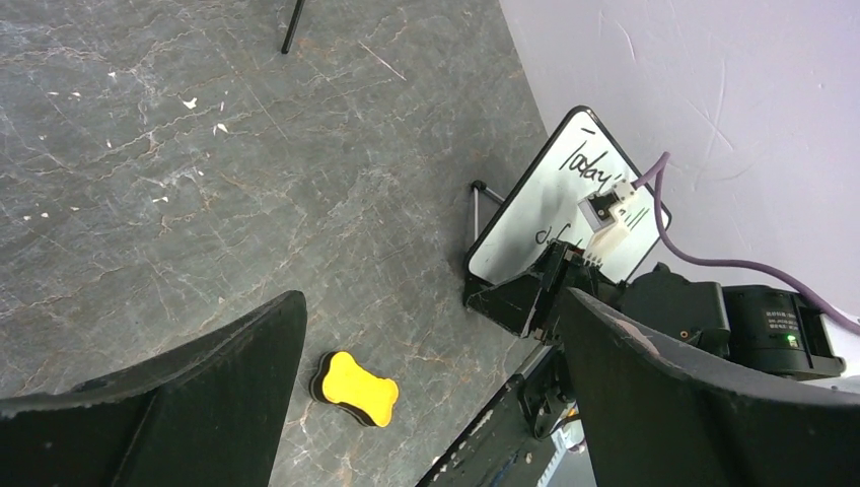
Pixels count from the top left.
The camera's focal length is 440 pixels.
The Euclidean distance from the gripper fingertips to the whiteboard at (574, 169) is 36.5 centimetres.
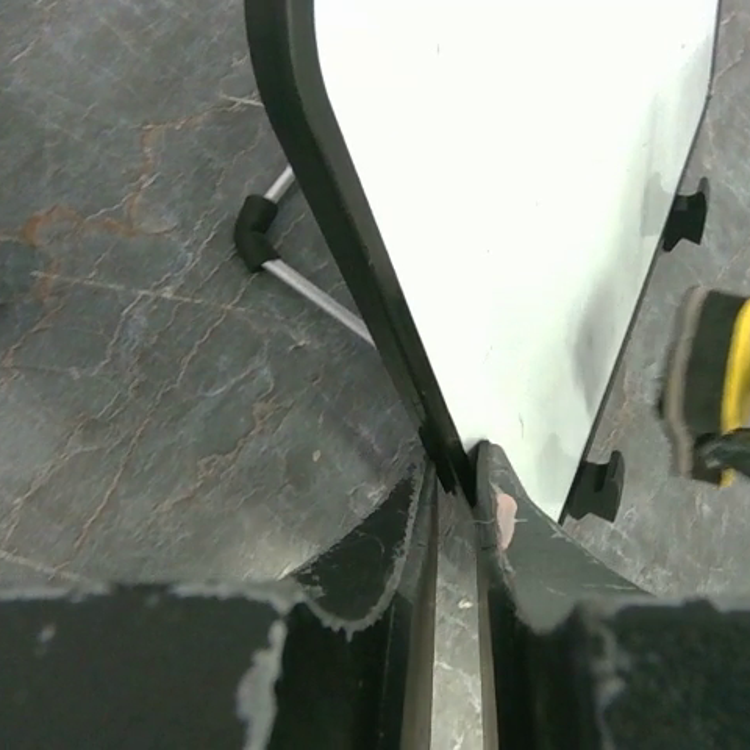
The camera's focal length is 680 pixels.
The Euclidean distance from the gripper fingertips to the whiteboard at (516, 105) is 7.4 centimetres.
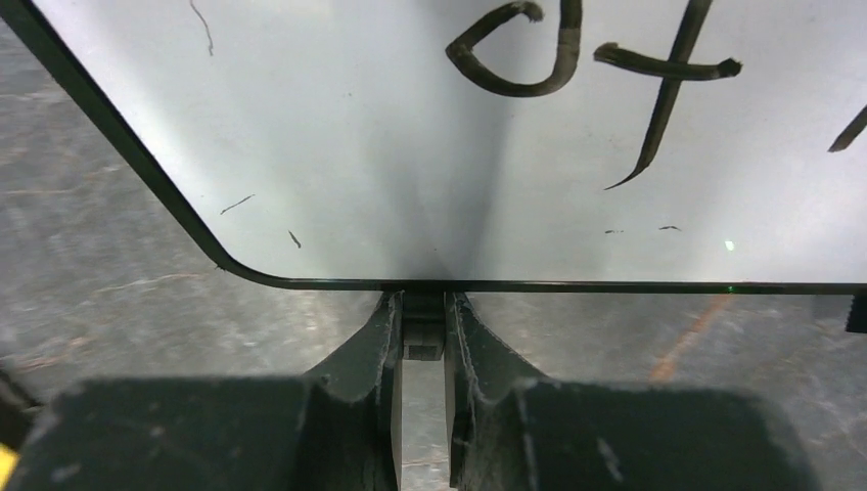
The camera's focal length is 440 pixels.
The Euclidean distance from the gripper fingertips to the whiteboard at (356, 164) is 6.8 centimetres.
